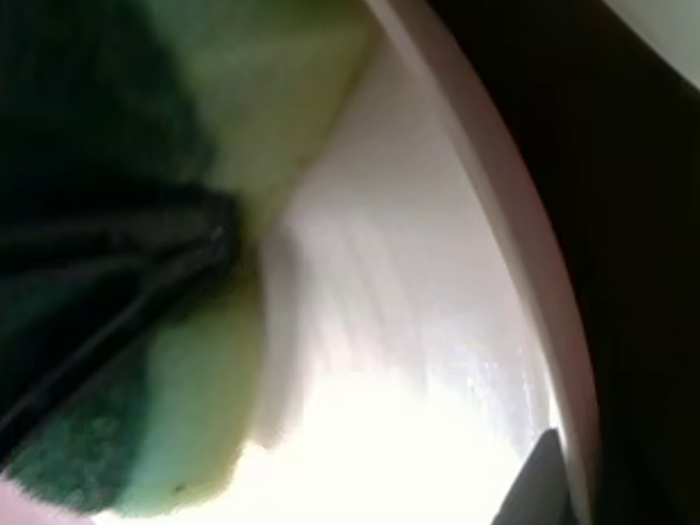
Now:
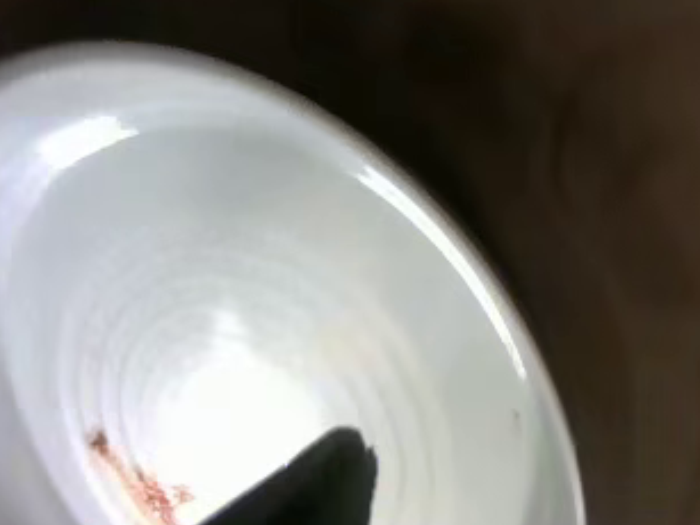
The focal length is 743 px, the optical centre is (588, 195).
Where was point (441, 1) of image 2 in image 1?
out of view
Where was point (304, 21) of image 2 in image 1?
out of view
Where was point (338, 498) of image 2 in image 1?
on the gripper
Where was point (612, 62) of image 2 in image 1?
out of view
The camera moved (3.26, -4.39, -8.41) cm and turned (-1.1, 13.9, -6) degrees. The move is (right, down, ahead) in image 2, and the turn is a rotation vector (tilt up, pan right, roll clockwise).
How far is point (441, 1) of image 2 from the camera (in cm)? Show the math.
Match in image 1: out of view, so can't triangulate
Estimated depth ≈ 14.8 cm
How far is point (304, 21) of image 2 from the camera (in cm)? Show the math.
Match in image 1: out of view, so can't triangulate
Estimated depth ≈ 15.7 cm
